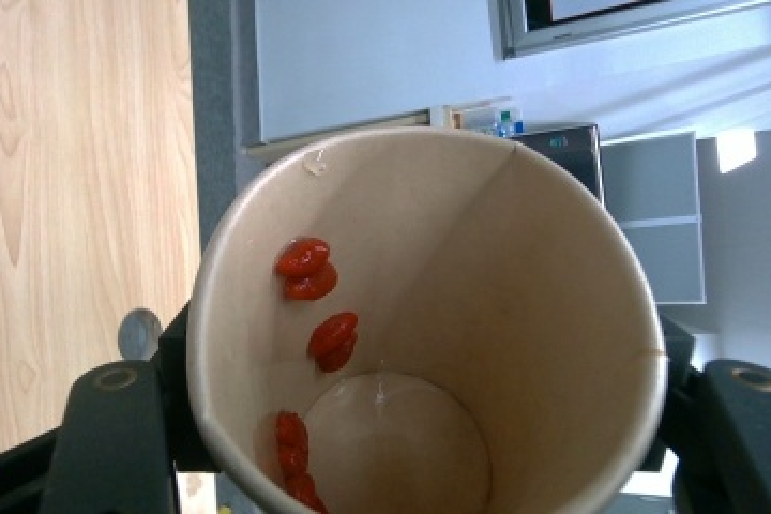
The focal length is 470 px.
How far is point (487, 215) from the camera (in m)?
0.108
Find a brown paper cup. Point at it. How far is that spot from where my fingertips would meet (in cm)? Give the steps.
Where the fingertips would meet: at (399, 284), depth ≈ 11.2 cm
Brown paper cup: at (425, 322), depth ≈ 14.3 cm
Forward = object depth - fingertip depth = 14.3 - 11.2 = 3.1 cm
Right of the fingertips ≈ 1.0 cm
Down from the fingertips ≈ 1.4 cm
Total distance = √(forward² + right² + down²) = √(3.1² + 1.0² + 1.4²) = 3.5 cm
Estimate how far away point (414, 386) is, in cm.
15.6
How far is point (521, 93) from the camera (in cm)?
133.8
